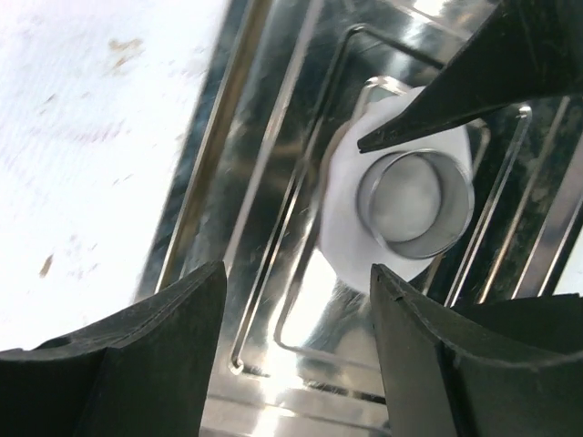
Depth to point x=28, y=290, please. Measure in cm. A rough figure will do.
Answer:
23 cm
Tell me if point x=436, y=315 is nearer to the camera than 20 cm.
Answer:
Yes
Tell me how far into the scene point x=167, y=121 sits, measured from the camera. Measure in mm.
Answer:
220 mm
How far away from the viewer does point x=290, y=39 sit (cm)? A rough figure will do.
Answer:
22 cm
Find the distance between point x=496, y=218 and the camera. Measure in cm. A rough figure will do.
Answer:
26 cm
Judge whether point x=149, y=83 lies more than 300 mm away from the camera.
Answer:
No
